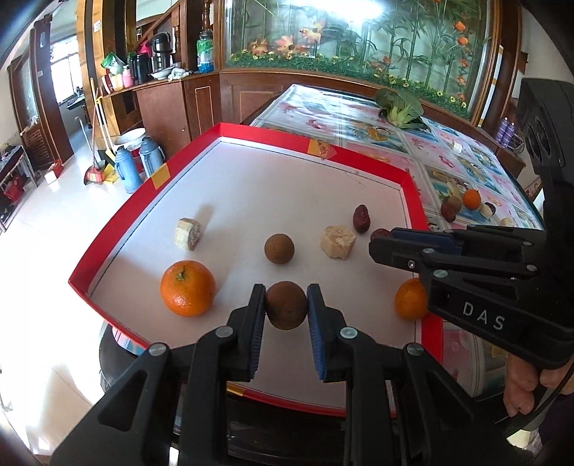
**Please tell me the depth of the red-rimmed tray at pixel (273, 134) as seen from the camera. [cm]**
around 25.8 centimetres

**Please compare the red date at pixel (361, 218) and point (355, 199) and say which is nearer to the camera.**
the red date at pixel (361, 218)

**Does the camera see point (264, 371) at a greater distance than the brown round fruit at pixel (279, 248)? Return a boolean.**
false

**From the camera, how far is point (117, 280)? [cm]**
around 13.4 centimetres

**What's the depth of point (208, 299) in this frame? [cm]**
around 12.0 centimetres

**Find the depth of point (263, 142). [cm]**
around 26.8 centimetres

